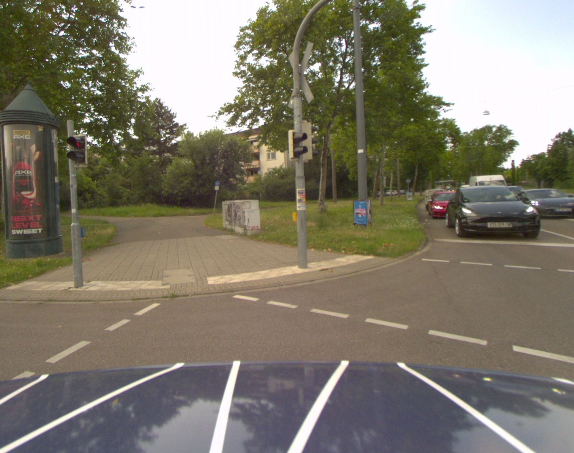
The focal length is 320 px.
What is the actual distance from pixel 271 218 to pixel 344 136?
11762 millimetres

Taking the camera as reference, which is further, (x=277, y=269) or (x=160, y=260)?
(x=160, y=260)

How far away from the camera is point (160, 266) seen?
26.8ft

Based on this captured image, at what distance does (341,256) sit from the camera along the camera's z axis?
8.88 metres

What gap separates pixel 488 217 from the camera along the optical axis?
33.8 ft

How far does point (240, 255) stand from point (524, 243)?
8.24 metres

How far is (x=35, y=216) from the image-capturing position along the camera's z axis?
8452mm

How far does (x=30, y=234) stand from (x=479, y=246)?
13.0 meters

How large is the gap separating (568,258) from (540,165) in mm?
91536

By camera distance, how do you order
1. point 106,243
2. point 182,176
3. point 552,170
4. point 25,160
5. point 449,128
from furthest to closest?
1. point 552,170
2. point 449,128
3. point 182,176
4. point 106,243
5. point 25,160

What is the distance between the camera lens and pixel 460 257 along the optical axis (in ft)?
28.5

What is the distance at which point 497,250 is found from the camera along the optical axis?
9632 millimetres

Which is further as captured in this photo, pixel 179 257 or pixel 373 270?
pixel 179 257

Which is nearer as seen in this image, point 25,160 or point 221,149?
point 25,160

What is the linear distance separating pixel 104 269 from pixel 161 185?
28969mm

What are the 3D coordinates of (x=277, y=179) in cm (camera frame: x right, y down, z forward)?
(-163, -682, 4604)

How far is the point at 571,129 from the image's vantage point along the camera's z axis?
252 ft

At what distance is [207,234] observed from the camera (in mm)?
14484

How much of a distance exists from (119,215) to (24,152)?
19.8m

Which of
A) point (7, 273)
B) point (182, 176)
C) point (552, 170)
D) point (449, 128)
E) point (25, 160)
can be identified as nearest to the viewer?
point (7, 273)

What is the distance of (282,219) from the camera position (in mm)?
19416

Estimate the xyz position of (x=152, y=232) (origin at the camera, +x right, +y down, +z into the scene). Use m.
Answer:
(-7.16, 0.33, 16.01)

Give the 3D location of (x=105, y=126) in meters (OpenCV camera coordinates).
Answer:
(-9.31, -5.07, 14.77)
